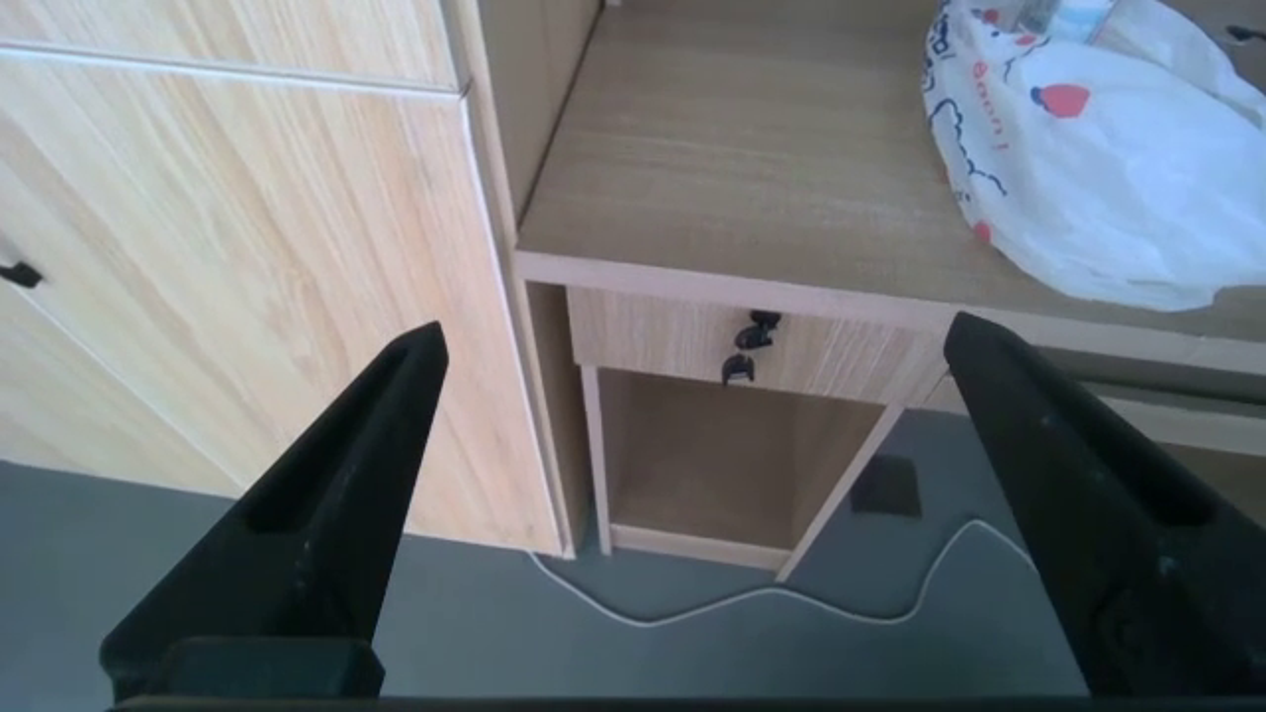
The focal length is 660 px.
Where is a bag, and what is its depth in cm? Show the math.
Position in the image: (1100, 137)
Edge pixels: (1094, 42), (1094, 297)
Size in the image = 297 - 42 = 255 px
True size ≈ 15.1 cm
Depth = focal length * true size / size in the image = 660 * 15.1 / 255 = 39.1 cm
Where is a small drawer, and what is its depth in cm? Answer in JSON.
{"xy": [867, 362], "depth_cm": 51.4}
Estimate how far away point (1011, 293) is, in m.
0.44
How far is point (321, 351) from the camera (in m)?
0.60
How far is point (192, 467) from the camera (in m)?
0.91
